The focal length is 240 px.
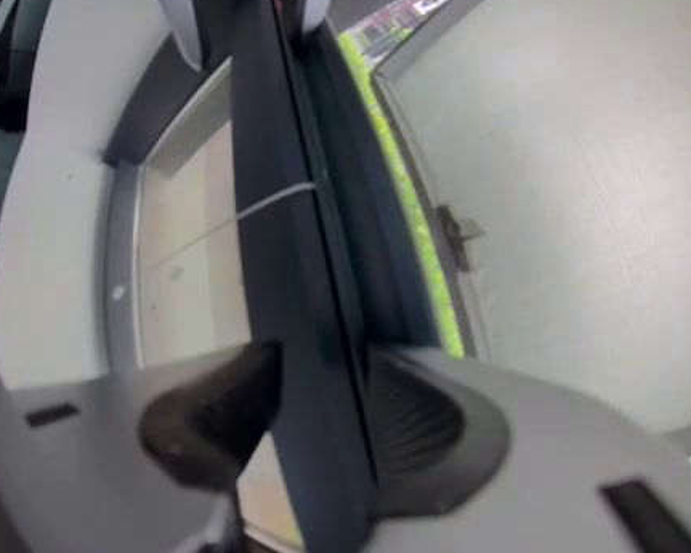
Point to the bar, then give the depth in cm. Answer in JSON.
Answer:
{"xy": [289, 222], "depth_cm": 13.3}

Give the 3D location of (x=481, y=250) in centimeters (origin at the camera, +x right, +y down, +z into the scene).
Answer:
(21.7, -3.4, 36.4)

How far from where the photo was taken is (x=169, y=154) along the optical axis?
0.538 m

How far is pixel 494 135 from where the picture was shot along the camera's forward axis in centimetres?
32.0

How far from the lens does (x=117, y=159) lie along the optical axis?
48.0 cm

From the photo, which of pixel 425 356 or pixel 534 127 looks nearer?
pixel 425 356

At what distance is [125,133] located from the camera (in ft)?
1.341

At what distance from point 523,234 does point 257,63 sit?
1.321 feet

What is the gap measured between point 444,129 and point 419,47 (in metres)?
0.197

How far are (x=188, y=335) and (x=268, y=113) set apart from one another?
24.08 inches

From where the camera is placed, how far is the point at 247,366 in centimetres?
8.8

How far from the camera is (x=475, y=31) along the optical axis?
11.13 inches

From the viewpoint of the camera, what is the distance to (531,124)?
276 mm

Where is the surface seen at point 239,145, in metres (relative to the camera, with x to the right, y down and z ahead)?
(-0.088, -0.107, 0.168)

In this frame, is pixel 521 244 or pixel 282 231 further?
pixel 521 244

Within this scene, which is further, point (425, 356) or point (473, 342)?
point (473, 342)

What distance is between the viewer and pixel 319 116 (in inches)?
5.06

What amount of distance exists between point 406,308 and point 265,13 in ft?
0.948
